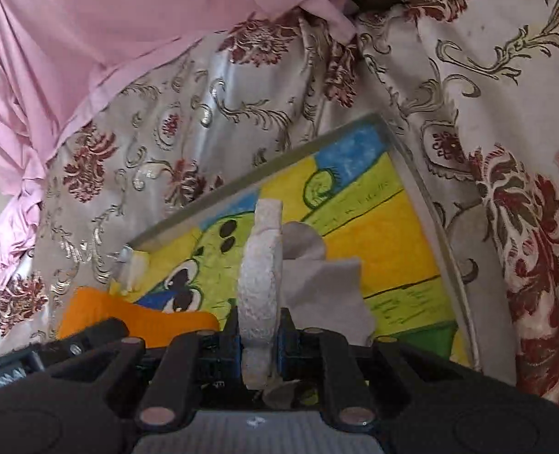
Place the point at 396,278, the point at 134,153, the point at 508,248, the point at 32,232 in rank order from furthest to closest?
the point at 32,232 > the point at 134,153 > the point at 396,278 > the point at 508,248

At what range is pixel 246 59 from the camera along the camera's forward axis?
0.435 metres

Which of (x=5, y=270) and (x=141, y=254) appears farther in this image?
(x=5, y=270)

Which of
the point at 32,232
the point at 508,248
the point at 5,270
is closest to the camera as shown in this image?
the point at 508,248

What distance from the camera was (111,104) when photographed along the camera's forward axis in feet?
1.797

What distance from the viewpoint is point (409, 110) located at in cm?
29.8

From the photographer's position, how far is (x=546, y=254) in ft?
0.405

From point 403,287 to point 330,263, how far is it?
1.96 inches

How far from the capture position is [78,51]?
26.65 inches

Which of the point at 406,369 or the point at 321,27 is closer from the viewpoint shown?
the point at 406,369

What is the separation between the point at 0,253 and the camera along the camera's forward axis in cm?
59.0

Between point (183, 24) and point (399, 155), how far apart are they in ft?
2.264

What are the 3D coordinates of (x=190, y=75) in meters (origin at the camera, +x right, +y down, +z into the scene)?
(-0.131, -0.230, 0.466)

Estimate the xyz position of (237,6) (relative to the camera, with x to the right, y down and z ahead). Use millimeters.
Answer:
(-90, -511, 663)

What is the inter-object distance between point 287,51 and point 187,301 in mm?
350

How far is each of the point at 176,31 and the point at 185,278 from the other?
2.120 ft

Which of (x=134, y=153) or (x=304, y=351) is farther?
(x=134, y=153)

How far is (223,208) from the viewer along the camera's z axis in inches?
14.84

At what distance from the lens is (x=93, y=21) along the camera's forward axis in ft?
2.154

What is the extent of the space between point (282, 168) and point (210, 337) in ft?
0.886

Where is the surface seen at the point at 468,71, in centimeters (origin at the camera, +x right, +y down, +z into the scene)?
(14.3, -11.6, 20.7)

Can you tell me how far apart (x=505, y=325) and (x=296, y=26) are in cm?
47.5

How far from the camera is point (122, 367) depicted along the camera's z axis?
69 millimetres
